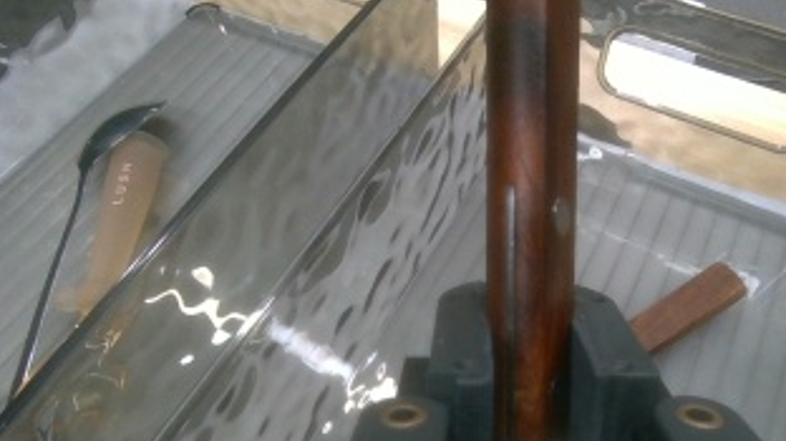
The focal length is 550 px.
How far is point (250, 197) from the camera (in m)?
0.162
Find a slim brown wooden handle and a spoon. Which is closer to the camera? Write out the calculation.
Slim brown wooden handle: pixel (711, 291), depth ≈ 19.9 cm
Spoon: pixel (129, 119), depth ≈ 23.5 cm
Comparison: 19.9 < 23.5
Answer: slim brown wooden handle
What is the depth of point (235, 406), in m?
0.133
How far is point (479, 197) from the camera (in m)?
0.238
